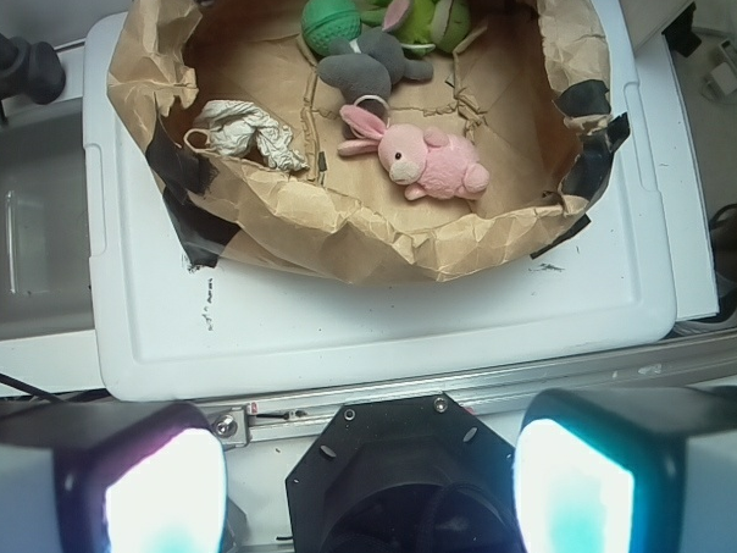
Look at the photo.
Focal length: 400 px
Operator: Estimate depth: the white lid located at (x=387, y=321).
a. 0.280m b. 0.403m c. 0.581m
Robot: a
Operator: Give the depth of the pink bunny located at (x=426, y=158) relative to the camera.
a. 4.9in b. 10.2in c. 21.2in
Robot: b
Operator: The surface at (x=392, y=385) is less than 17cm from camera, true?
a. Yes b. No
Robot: b
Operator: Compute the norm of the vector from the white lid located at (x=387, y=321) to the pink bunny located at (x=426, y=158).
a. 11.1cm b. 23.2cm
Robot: a
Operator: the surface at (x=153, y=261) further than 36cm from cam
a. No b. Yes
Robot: a
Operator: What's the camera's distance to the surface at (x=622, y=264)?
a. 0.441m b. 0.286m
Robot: b
